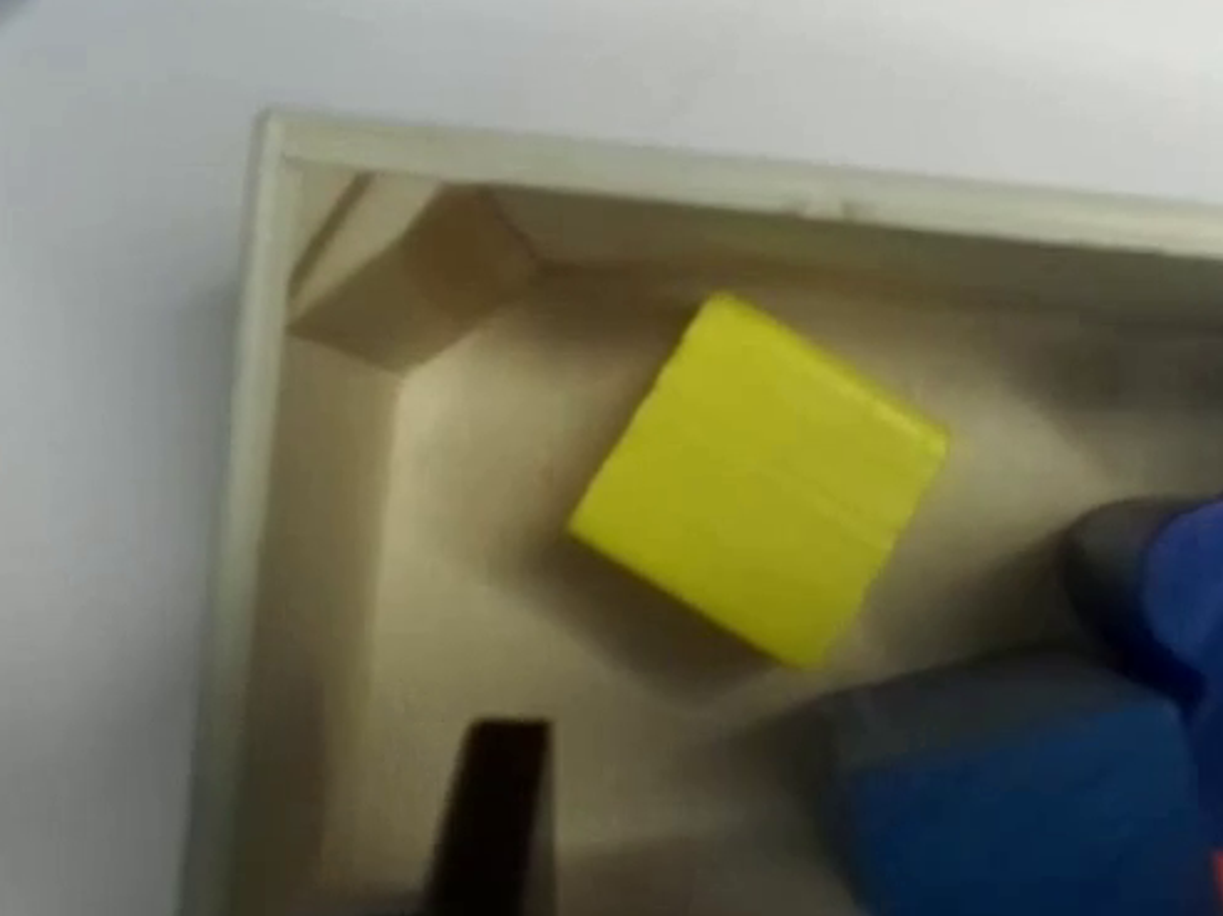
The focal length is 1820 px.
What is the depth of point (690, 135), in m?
0.22
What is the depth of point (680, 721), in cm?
22.0
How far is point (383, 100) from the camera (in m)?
0.22
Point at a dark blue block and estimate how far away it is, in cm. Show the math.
Location: (1023, 827)
Edges: (864, 899), (1202, 820)
Size in pixels = √((1202 - 864)² + (899 - 820)²) = 347 px
Actual size ≈ 3.0 cm
Distance = focal length · actual size / size in pixels = 1820 · 3.0 / 347 = 15.7 cm
